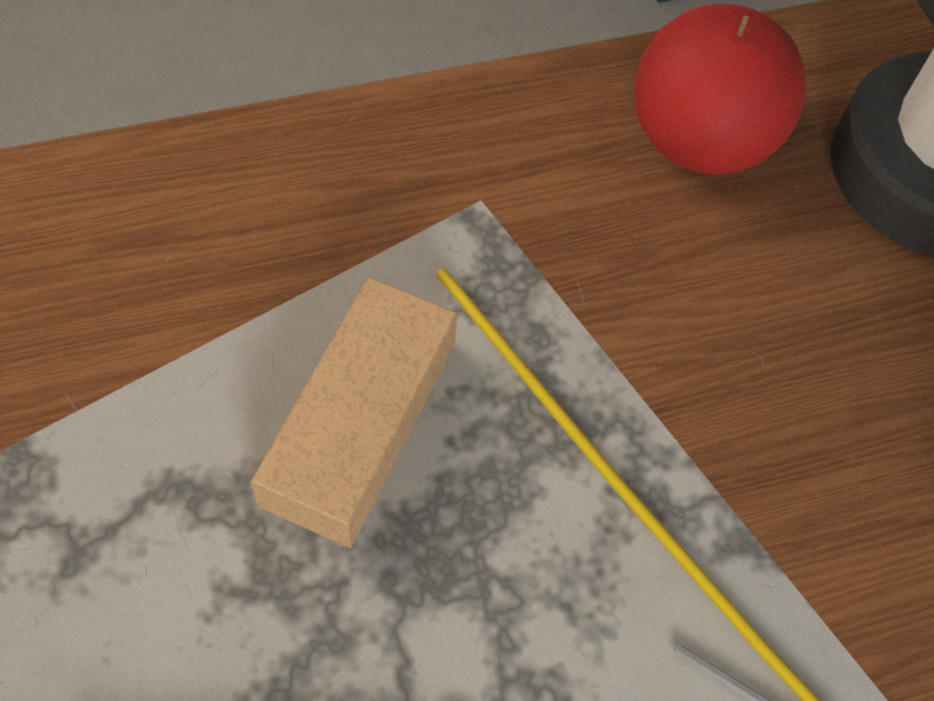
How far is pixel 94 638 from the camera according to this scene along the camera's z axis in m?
0.44

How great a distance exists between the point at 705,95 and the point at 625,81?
92 millimetres

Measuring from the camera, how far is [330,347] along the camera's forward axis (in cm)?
47.1

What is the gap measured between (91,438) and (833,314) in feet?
1.12

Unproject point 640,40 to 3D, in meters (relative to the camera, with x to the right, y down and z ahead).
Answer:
(0.094, -0.167, 0.605)

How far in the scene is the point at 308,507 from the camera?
0.44 metres

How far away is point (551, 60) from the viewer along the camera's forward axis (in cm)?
59.4

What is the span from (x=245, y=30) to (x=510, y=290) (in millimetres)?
1166

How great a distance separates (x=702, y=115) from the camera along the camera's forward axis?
509 millimetres

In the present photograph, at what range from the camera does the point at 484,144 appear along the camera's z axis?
0.56 metres

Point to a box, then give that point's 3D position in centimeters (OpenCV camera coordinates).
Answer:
(355,412), at (-4.5, 2.5, 45.7)

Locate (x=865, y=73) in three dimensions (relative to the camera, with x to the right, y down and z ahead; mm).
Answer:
(215, -149, 603)

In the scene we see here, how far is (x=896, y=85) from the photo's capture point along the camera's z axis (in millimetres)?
553

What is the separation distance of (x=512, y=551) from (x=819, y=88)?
1.015ft

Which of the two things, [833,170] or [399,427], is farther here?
[833,170]

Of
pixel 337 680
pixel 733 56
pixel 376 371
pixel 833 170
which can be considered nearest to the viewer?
pixel 337 680

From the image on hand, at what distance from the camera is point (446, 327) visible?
47.8cm

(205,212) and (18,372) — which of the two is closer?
(18,372)
